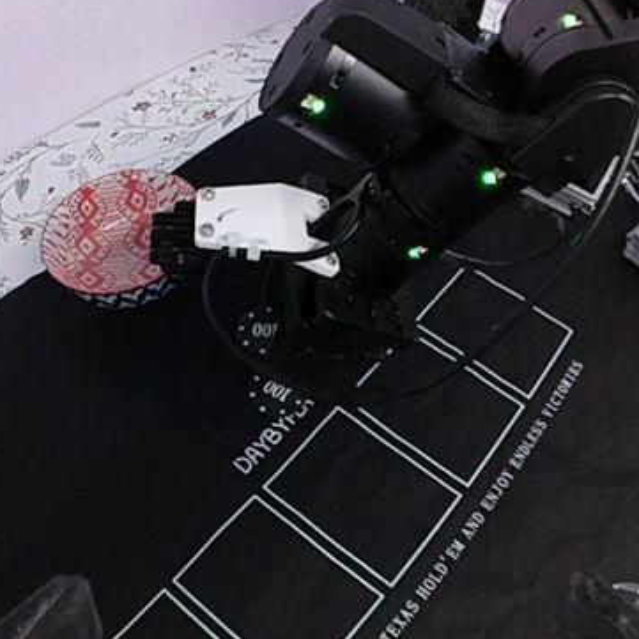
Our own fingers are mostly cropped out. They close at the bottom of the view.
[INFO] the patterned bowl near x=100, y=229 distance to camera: 43.4 centimeters
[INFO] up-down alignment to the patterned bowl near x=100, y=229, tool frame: Down: 4.5 centimeters
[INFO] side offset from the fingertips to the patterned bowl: Left: 17.2 centimeters
